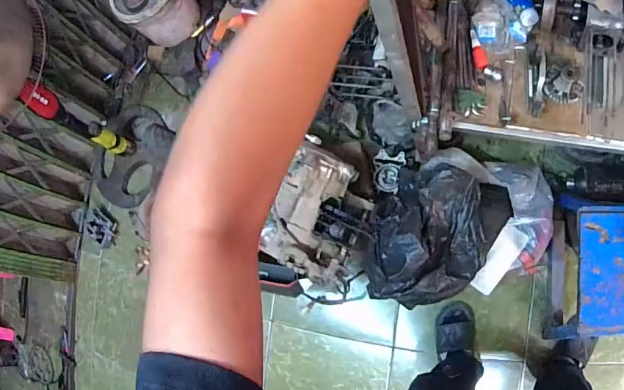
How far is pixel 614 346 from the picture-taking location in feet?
3.694

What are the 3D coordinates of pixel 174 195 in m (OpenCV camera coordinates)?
(-0.080, 0.003, 0.252)

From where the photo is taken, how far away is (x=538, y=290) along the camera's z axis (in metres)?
1.231

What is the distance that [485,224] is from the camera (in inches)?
44.60

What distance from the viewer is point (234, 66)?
249 millimetres

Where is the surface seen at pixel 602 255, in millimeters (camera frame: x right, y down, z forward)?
(566, 146, 773)

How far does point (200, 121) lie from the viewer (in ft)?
0.824

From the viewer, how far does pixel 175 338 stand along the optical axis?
23.4 centimetres

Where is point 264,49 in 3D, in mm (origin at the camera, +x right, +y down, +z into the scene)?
(-29, -80, 247)

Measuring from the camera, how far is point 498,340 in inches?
48.99

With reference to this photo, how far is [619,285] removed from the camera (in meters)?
0.743

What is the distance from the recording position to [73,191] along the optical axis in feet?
5.661
